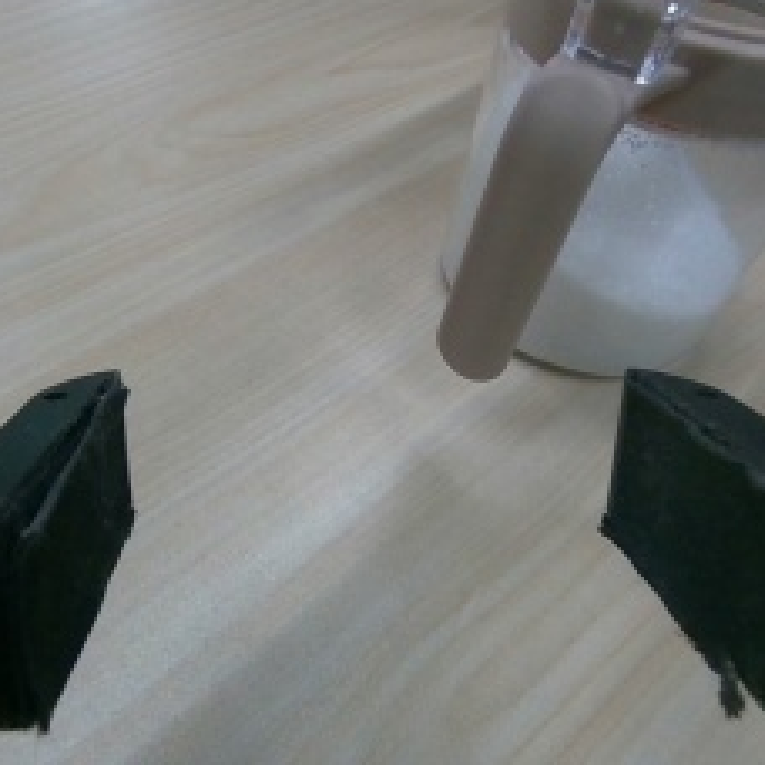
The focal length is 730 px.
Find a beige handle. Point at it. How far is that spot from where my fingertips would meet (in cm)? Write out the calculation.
Where the fingertips would meet: pixel (377, 411), depth ≈ 11.4 cm
Beige handle: pixel (575, 105), depth ≈ 12.3 cm
Ahead = object depth - fingertip depth = 12.3 - 11.4 = 0.9 cm
Right of the fingertips ≈ 3.4 cm
Down from the fingertips ≈ -5.1 cm
Total distance = √(ahead² + right² + down²) = √(0.9² + 3.4² + (-5.1)²) = 6.2 cm
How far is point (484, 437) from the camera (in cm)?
18.4
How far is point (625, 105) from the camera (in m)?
0.12
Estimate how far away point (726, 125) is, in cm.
13.6
